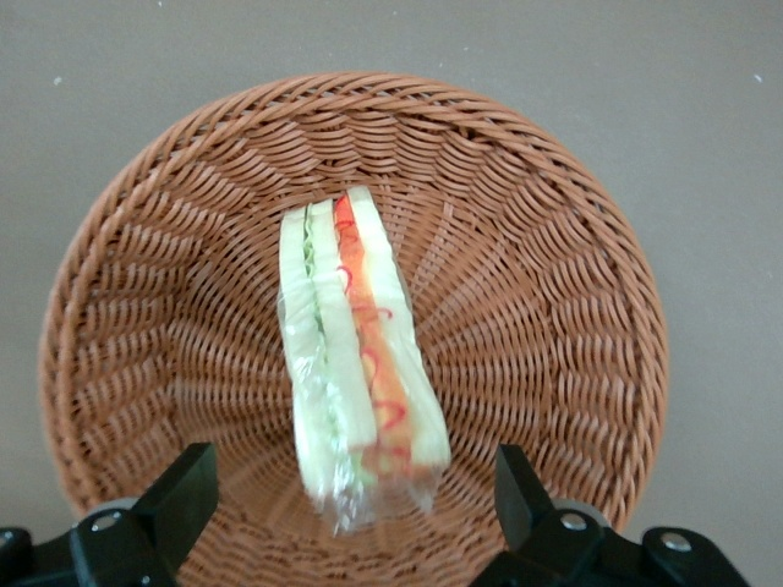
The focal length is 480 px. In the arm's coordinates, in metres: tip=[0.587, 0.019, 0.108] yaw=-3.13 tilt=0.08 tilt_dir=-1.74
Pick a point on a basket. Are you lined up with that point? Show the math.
Basket: pixel (542, 333)
Where the gripper would land: (359, 451)
Error right in the picture ≈ 0.097 m
Error up in the picture ≈ 0.023 m
Picture right, in the arm's axes = (cos(yaw), sin(yaw)) = (cos(-3.13), sin(-3.13)) = (-1.000, -0.012)
Picture up, in the arm's axes = (-sin(yaw), cos(yaw)) = (0.012, -1.000)
Move = error right × picture right + error up × picture up = 0.097 × (-1.000, -0.012) + 0.023 × (0.012, -1.000) = (-0.097, -0.024) m
Goal = tip + move = (0.587, 0.019) + (-0.097, -0.024) = (0.490, -0.005) m
Distance to move = √((-0.097)² + (-0.024)²) = 0.100 m
Lined up (within 0.02 m)? 0.100 ≥ 0.02, so no
